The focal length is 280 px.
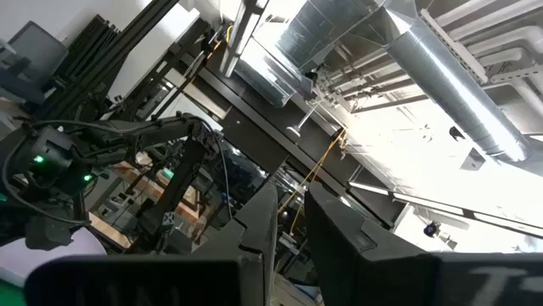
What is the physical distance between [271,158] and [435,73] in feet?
10.039

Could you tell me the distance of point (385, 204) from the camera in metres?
4.991

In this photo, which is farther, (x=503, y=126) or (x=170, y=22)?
(x=170, y=22)

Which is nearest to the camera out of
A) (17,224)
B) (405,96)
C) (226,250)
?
(226,250)

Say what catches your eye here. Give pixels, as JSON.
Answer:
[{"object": "ceiling", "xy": [373, 132]}]

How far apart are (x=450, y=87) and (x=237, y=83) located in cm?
336.8

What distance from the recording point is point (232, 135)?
4.633 m

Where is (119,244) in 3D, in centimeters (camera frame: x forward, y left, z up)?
(73.3, 40.5, -25.2)

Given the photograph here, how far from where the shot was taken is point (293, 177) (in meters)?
4.773

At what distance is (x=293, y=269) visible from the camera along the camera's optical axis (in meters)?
4.881

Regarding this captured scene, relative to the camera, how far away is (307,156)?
486.4 centimetres

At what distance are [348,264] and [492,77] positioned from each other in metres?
2.845

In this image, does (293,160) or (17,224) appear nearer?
(17,224)

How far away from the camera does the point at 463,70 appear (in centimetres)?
201.3

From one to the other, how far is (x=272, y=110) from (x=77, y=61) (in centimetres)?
285.4

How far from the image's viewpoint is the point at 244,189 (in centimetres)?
455.0

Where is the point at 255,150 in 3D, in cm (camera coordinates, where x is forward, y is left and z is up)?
(469.1, 23.8, -0.7)

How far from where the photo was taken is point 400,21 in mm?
1881
